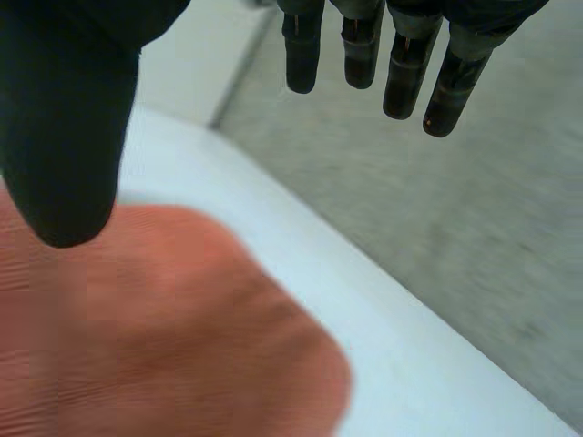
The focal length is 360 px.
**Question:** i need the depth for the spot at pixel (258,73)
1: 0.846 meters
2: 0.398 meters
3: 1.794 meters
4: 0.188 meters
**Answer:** 1

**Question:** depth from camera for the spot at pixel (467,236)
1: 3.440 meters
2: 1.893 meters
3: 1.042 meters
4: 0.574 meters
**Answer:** 4

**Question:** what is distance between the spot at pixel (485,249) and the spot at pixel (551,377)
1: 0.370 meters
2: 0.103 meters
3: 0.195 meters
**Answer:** 3

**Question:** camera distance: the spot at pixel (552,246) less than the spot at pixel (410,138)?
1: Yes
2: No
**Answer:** 1

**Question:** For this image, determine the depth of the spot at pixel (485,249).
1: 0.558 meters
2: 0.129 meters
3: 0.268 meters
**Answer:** 1

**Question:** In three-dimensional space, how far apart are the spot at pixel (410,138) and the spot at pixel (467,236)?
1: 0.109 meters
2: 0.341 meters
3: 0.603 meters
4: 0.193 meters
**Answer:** 4

